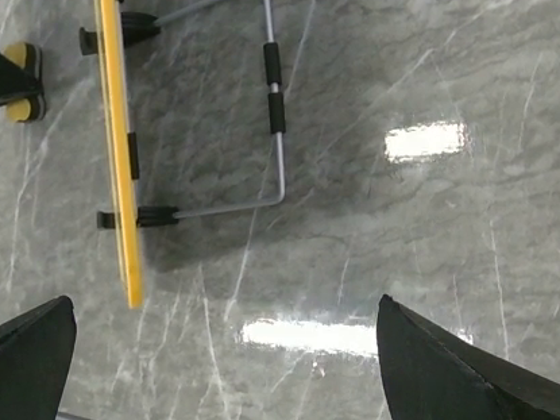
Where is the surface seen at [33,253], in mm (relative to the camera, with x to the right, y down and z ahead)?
(-249, 43, 515)

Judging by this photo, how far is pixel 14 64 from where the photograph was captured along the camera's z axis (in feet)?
1.541

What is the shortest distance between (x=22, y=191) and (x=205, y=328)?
264 millimetres

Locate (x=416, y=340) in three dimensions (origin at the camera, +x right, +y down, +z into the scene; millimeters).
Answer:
(31, 30, 120)

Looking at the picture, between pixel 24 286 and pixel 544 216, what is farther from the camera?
pixel 24 286

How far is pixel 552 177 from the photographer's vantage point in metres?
0.278

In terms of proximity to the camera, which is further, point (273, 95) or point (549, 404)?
point (273, 95)

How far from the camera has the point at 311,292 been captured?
350mm

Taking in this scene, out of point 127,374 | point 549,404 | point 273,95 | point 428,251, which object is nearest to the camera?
point 549,404

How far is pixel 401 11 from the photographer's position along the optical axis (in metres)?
0.318

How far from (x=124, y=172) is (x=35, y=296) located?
1.190ft

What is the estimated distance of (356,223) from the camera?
0.333 meters

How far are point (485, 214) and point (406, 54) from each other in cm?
10.1

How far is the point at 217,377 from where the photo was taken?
15.44 inches

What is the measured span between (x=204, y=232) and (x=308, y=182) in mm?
95

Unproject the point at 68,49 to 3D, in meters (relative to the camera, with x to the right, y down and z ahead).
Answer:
(-0.194, -0.146, 0.479)

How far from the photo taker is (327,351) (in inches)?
13.55

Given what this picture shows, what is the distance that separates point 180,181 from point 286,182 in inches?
3.79

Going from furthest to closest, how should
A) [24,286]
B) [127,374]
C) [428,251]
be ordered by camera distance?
1. [24,286]
2. [127,374]
3. [428,251]

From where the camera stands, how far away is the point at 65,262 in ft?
1.600

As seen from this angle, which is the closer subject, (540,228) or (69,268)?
(540,228)

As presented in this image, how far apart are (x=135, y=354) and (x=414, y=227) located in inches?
10.36

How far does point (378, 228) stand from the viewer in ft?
1.069
